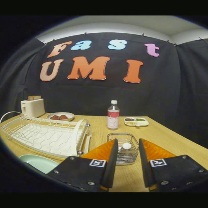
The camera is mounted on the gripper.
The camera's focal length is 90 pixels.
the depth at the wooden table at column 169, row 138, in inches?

12.9 in

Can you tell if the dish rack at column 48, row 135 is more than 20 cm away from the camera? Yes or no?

Yes

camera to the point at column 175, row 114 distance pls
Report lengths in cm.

74.9 cm

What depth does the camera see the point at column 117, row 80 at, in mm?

746 mm

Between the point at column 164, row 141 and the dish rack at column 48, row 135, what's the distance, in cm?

51.2 cm

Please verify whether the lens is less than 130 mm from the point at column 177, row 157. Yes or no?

Yes

